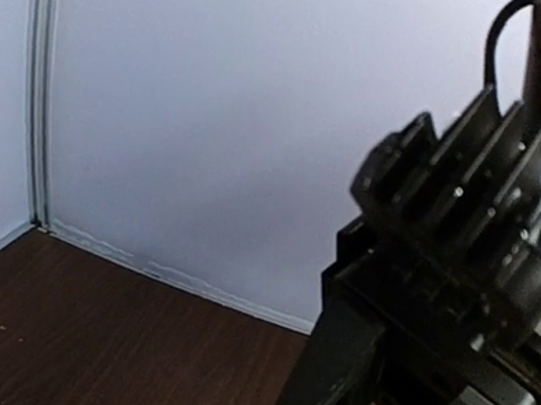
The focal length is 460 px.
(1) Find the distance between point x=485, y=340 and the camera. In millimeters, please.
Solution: From the viewpoint of this photo, point x=485, y=340 is 113 millimeters away.
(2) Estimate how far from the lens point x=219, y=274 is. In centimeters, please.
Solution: Point x=219, y=274 lies at roughly 73.3 centimeters from the camera.
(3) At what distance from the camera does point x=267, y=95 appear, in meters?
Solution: In camera coordinates, point x=267, y=95 has a depth of 0.604 meters.
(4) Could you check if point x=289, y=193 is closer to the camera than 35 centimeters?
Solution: No.
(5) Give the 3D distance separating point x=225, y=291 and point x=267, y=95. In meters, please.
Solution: Measured point to point, point x=225, y=291 and point x=267, y=95 are 0.317 meters apart.
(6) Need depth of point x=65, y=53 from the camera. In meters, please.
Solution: In camera coordinates, point x=65, y=53 has a depth of 0.670 meters.
